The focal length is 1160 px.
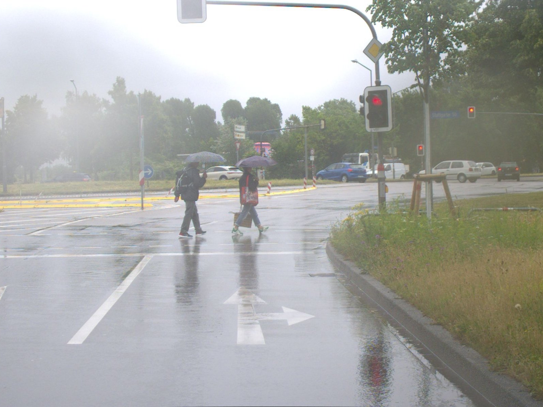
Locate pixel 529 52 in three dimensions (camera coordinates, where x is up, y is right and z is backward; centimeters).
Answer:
(421, 720, -3251)

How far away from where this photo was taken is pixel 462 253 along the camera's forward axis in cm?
1480

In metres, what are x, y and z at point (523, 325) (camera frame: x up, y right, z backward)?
(-0.97, 2.01, -9.28)

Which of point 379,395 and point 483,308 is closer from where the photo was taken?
point 483,308

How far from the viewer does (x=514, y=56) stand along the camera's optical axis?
3311 centimetres

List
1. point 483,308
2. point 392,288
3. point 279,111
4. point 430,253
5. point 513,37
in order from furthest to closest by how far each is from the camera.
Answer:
1. point 279,111
2. point 513,37
3. point 430,253
4. point 392,288
5. point 483,308

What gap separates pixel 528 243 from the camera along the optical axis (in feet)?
48.6

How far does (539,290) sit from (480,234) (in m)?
4.79

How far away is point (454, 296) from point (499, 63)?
74.0 feet

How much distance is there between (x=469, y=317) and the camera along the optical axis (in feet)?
33.4

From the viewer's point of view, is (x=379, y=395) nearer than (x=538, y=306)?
No

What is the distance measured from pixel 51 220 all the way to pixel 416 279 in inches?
763

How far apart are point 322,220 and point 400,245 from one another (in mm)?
46549

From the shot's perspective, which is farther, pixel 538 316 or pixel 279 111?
pixel 279 111

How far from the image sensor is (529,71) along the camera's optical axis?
3239 cm

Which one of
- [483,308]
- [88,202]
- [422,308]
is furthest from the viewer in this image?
[88,202]

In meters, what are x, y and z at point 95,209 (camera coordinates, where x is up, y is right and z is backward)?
(-0.20, -5.71, -37.71)

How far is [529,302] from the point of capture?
33.6ft

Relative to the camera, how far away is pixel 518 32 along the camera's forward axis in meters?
32.6

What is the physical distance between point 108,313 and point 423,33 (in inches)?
323

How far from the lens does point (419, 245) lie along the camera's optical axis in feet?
51.7

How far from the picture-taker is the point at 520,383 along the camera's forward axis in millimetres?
7590

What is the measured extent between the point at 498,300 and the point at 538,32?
22.0m
